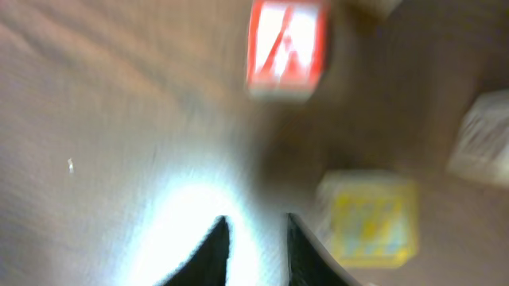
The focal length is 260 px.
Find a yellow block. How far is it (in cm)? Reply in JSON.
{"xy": [370, 218], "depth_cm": 10.3}
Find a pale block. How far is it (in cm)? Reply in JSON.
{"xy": [481, 138], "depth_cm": 11.8}
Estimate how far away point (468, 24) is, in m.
0.12
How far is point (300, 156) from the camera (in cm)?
13.3
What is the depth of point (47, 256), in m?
0.15
